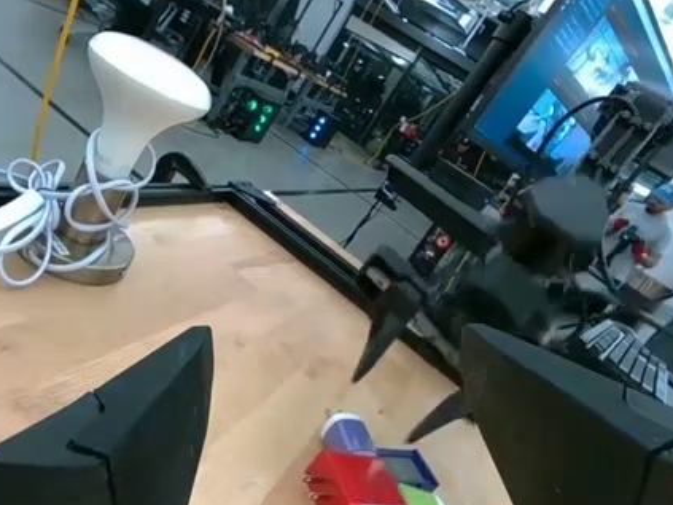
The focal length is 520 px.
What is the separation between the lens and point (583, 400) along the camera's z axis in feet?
0.24

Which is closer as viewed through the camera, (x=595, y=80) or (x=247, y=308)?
(x=247, y=308)

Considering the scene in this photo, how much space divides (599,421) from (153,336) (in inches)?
14.06

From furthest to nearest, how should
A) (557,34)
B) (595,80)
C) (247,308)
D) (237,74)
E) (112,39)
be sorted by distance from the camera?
1. (237,74)
2. (595,80)
3. (557,34)
4. (247,308)
5. (112,39)

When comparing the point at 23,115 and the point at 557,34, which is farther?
the point at 23,115

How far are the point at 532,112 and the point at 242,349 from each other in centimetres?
88.0

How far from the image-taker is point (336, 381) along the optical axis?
48.7 cm

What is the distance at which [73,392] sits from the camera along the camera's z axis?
29.0 cm

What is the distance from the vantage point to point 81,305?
0.36 m

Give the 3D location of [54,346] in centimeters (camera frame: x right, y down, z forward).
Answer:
(-17.9, 6.0, 31.0)

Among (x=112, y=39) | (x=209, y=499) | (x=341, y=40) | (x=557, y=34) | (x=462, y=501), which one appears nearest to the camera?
(x=209, y=499)

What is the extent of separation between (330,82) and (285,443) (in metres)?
5.12

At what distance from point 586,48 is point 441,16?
4.43m

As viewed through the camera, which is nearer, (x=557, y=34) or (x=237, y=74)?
(x=557, y=34)

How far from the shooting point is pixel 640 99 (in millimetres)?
558

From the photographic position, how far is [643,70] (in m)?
1.20

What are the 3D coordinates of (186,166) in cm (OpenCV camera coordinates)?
(-19.4, -11.1, 64.9)

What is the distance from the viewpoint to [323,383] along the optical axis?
47.1cm

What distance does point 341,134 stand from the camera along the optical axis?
5.30 metres

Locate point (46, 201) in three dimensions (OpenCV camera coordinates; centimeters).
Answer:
(-21.4, -3.8, 36.1)

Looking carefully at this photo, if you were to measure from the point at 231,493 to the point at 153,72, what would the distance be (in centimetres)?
28.2

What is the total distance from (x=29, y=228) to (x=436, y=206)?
0.88 meters

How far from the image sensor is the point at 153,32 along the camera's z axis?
13.632 feet
